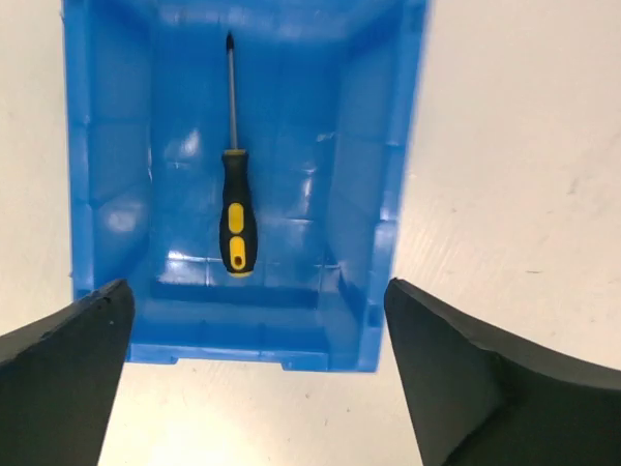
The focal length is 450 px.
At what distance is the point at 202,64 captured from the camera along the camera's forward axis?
0.897ft

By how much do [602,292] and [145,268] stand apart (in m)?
0.33

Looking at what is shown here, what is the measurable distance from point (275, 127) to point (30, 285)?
20.4 cm

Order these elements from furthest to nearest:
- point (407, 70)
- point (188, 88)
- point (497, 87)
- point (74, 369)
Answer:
point (497, 87)
point (188, 88)
point (407, 70)
point (74, 369)

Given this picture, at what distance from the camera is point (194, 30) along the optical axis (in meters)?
0.27

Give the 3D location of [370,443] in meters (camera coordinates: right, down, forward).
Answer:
(0.048, 0.173, 0.371)

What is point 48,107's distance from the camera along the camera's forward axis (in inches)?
10.56

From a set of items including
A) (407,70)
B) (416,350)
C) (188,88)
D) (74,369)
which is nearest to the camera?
(74,369)

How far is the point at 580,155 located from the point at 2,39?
38.3 cm

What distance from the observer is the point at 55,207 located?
0.28m

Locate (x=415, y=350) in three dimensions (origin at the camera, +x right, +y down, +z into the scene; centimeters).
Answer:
(2.8, 3.2, 12.5)

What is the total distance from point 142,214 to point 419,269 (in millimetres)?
196

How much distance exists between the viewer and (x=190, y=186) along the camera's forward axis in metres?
0.29

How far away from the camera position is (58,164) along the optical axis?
0.28 metres

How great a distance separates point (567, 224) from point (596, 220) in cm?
2.1

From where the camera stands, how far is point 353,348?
255 mm

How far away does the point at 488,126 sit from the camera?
309mm

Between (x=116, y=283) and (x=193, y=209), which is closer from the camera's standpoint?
(x=116, y=283)

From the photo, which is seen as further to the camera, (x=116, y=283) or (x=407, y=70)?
(x=407, y=70)

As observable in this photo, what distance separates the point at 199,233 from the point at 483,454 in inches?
9.55

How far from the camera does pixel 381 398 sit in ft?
1.18

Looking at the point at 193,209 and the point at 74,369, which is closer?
the point at 74,369

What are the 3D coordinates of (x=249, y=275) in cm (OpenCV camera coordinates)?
(-4.3, 3.0, 31.3)
